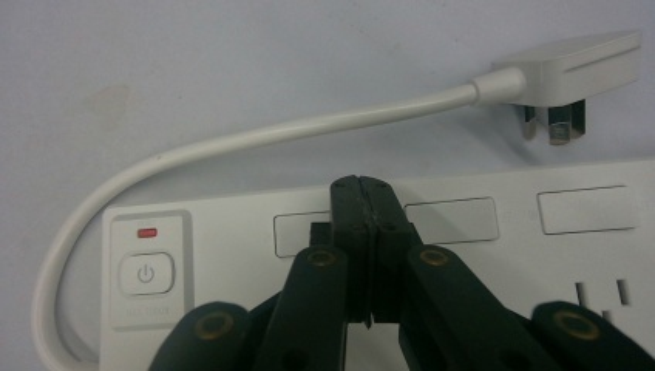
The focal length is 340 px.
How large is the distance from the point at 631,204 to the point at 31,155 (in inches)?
9.30

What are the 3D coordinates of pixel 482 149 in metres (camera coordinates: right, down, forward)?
(0.064, -0.015, 0.138)

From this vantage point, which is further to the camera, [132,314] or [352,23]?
[352,23]

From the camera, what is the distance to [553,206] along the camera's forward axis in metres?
0.109

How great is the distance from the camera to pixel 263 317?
6.4 centimetres

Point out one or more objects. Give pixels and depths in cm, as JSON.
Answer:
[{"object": "power button", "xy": [145, 272], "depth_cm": 11.3}, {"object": "power strip", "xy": [478, 255], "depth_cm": 10.8}]

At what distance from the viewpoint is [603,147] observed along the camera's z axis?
0.135m

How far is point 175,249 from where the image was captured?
114mm

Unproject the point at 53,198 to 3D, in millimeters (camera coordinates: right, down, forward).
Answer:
(-121, 6, 147)

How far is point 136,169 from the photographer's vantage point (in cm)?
13.5

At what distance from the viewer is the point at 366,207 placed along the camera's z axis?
0.279ft

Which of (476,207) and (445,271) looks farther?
(476,207)

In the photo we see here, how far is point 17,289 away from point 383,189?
160 mm

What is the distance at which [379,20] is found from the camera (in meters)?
0.151

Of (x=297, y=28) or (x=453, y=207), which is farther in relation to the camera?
(x=297, y=28)

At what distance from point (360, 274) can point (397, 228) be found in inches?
0.54

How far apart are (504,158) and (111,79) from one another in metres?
0.178

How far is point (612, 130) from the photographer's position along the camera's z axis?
136 mm
